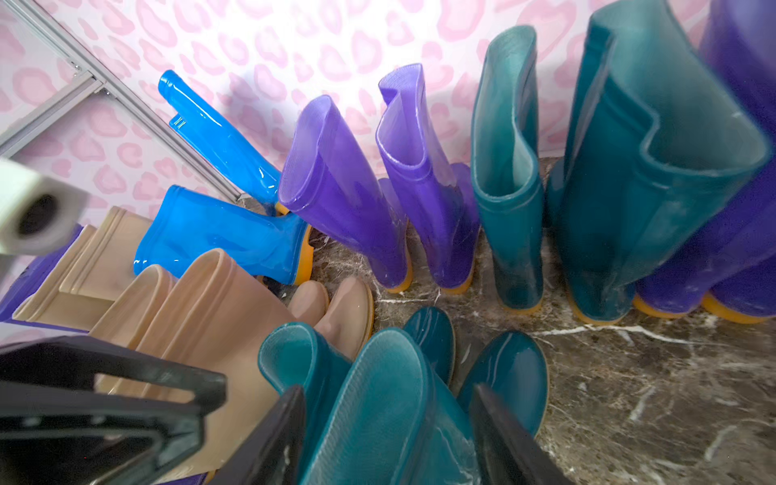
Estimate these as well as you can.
Which horizontal direction in the frame leads the glossy dark teal rubber boot located at (505, 122) to the glossy translucent purple rubber boot located at (685, 277)?
Answer:
Right
In the image, is the glossy translucent purple rubber boot located at (685, 277) up or down from the glossy dark teal rubber boot located at (505, 122)?
Answer:
Down
Tell me whether the glossy translucent purple rubber boot located at (685, 277) needs to go down or up in the image to reach the purple rain boot located at (432, 184).
Answer:
Up
To reach the purple rain boot located at (432, 184), which way would the glossy translucent purple rubber boot located at (685, 277) need to slide across the image, right or left?
Answer:
Left
